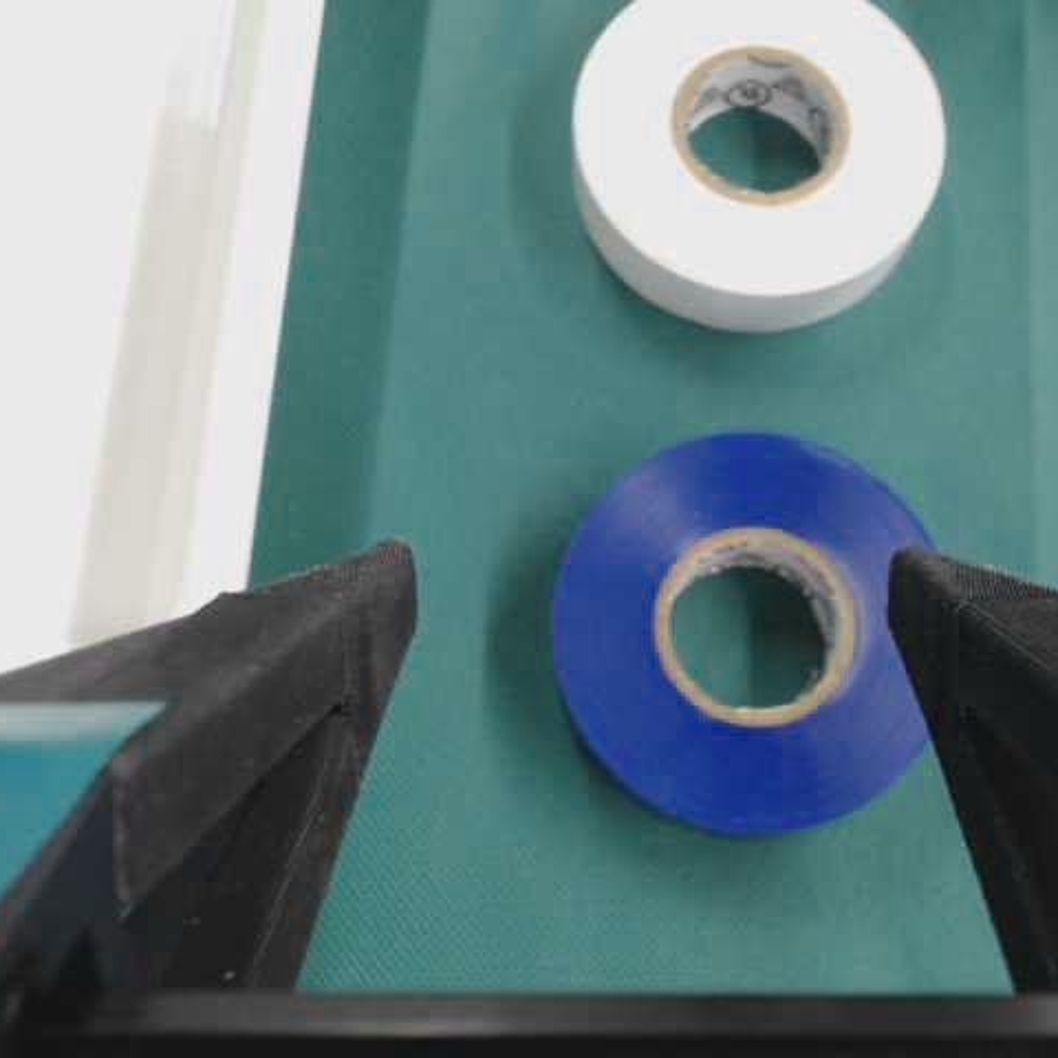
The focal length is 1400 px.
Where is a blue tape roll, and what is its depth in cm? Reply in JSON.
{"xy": [770, 501], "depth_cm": 26.4}
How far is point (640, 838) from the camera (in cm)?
26.2
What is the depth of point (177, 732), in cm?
10.2
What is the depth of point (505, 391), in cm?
28.6
